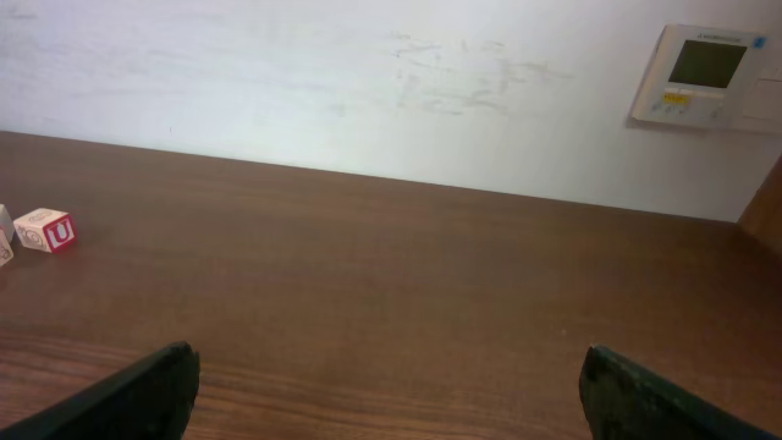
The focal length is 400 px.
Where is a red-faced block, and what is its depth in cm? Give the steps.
Position in the image: (44, 226)
Opposite edges: (36, 209), (57, 252)
Span in pixels = √((57 − 36)² + (252 − 209)²) = 48 px
Physical span ≈ 4.6 cm
Distance from the camera = focal length × physical span / span in pixels = 400 × 4.6 / 48 = 38.3 cm
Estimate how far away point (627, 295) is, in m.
0.432
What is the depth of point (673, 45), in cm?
51.4
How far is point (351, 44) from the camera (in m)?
0.546
